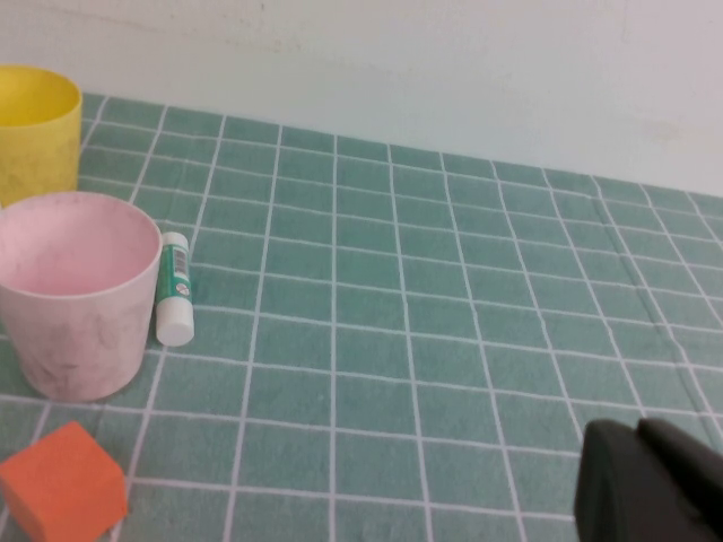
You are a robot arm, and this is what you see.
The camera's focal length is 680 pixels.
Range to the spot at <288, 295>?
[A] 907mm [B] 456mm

[B] 456mm

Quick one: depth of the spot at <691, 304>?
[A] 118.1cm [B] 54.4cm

[B] 54.4cm

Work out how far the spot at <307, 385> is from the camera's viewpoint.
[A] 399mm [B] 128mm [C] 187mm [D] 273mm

[A] 399mm

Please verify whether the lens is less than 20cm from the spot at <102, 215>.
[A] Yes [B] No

[B] No

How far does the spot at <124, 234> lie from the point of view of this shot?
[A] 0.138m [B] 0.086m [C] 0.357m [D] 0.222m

[C] 0.357m

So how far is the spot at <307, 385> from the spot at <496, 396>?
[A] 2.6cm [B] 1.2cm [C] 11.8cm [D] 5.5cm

[C] 11.8cm

